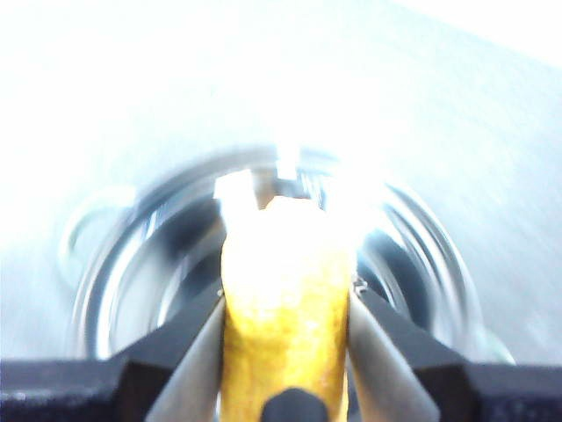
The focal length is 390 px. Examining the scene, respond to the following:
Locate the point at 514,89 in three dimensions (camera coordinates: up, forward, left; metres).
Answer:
(0.145, 0.479, -0.272)

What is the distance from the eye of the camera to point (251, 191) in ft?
0.94

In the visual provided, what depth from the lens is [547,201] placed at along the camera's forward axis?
1.339ft

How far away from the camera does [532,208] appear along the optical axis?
0.41m

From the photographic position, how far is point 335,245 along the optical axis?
11.1 centimetres

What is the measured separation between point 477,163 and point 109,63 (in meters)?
0.47

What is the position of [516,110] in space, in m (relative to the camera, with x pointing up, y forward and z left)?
(0.116, 0.463, -0.266)

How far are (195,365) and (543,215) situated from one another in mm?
417

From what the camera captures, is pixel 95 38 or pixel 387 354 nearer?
pixel 387 354

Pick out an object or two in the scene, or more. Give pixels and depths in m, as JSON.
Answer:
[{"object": "corn", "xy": [286, 300], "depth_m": 0.100}]

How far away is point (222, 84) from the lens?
1.621ft

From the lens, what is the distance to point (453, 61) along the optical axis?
503mm

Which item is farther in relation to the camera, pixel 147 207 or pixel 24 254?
pixel 24 254

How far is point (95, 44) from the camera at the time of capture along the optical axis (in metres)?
0.53

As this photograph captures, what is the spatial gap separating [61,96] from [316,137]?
1.049ft

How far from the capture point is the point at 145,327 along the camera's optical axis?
0.27m

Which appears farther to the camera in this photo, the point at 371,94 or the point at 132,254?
the point at 371,94

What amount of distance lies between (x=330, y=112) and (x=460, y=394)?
0.43 metres
